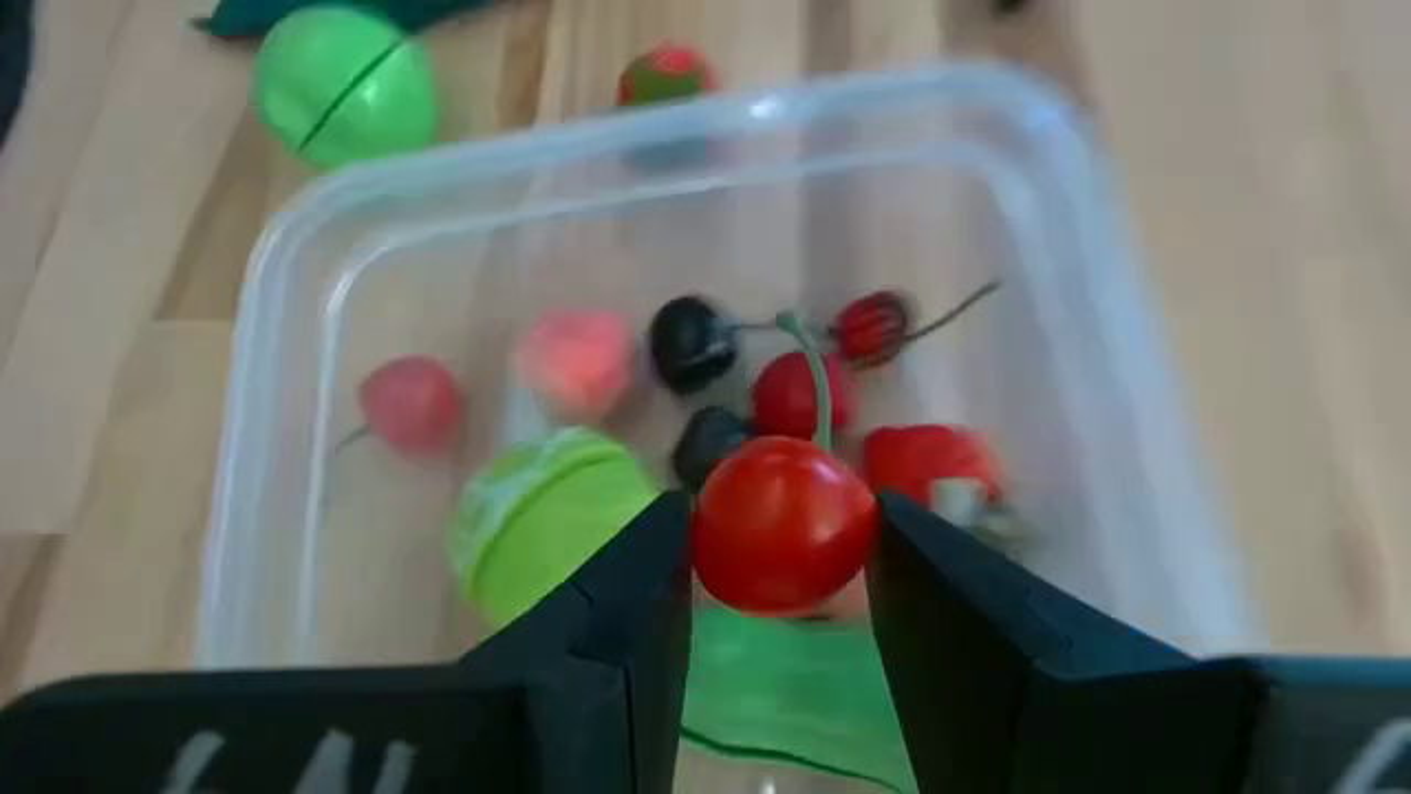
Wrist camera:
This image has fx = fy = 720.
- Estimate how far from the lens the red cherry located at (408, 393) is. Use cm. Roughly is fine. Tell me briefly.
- I'd say 19 cm.
